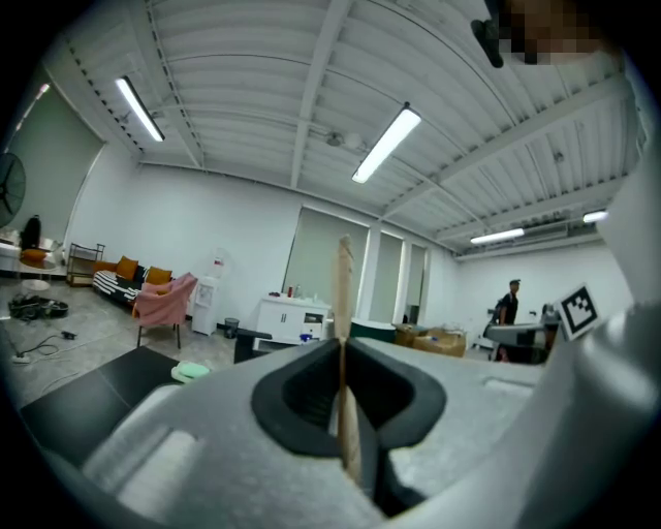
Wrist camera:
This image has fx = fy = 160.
**Question:** How far away from the viewer does pixel (365, 199) sit? Use a full sentence.
**Answer:** Measured from the camera, pixel (365, 199) is 2.87 m away.

**Question:** distance from camera to pixel (327, 262)? Use a full sentence.
**Answer:** Pixel (327, 262) sits 2.89 m from the camera.

**Question:** Distance, pixel (388, 225) to pixel (387, 302)? Use a full sentence.
**Answer:** distance from pixel (388, 225) to pixel (387, 302) is roughly 1.70 m

**Question:** Quick one: pixel (281, 290) nearer the lens than pixel (323, 207)? Return a boolean.
**Answer:** true

**Question:** How far does pixel (386, 226) sit from pixel (365, 199)? Use a full sentence.
**Answer:** Taking depth into account, pixel (365, 199) and pixel (386, 226) are 0.85 m apart.

**Question:** What's the camera depth reading for pixel (387, 302)? Use a full sentence.
**Answer:** The camera is separated from pixel (387, 302) by 3.23 m.

